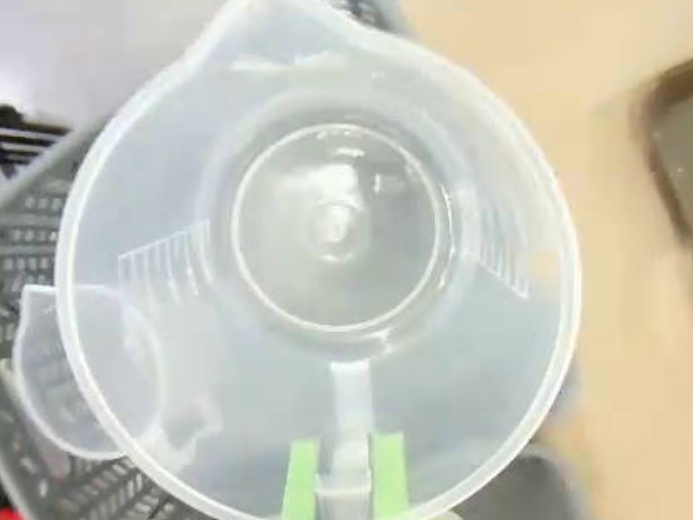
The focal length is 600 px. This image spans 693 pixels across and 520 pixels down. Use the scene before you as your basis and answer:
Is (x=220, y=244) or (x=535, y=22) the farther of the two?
(x=535, y=22)

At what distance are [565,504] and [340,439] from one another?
29.2 centimetres

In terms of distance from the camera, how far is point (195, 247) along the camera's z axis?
0.493 feet

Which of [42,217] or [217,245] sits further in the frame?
[42,217]

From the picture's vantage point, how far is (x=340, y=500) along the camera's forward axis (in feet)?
0.38

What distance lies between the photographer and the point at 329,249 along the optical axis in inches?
6.67

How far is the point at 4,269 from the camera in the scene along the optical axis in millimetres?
361

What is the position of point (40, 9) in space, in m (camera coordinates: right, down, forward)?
(-0.812, -0.706, 1.410)

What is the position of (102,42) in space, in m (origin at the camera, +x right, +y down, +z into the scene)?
(-0.604, -0.564, 1.385)

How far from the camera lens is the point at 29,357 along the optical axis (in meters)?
0.30

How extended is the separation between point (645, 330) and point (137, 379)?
33.9cm

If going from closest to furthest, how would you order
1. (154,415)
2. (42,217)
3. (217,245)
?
(154,415)
(217,245)
(42,217)

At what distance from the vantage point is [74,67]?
140.1 centimetres

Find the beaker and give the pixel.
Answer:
(325,240)

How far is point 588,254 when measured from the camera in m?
0.36

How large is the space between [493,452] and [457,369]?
35 millimetres

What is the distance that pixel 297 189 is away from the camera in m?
0.16

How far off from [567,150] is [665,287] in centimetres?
10.8
